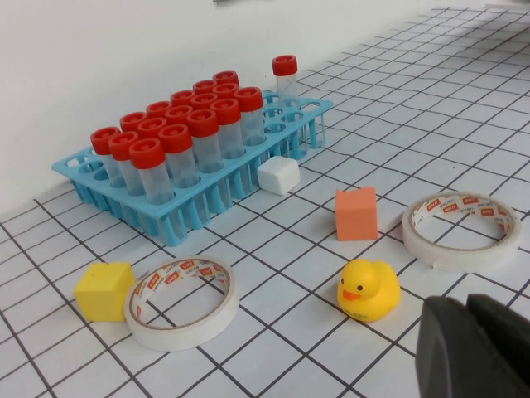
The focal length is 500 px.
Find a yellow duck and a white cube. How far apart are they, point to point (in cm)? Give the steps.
Yellow duck: pixel (368, 292), depth ≈ 37.7 cm
White cube: pixel (278, 174), depth ≈ 54.5 cm
Gap across the image ≈ 11.7 cm
Depth gap = 54.5 − 37.7 = 16.8 cm
Distance = √(gap across the image² + depth gap²) = √(11.7² + 16.8²) = 20.5 cm
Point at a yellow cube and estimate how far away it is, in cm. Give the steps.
Location: (100, 292)
Opposite edges: (104, 263), (104, 321)
Apparent size = 321 − 263 = 58 px
Real size ≈ 4.8 cm
Depth = focal length × real size ÷ apparent size = 500 × 4.8 ÷ 58 = 41.4 cm
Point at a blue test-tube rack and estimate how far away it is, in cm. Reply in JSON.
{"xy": [290, 126], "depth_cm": 58.9}
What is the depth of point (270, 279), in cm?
44.8
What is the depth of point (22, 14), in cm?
56.5
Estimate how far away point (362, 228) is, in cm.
47.0
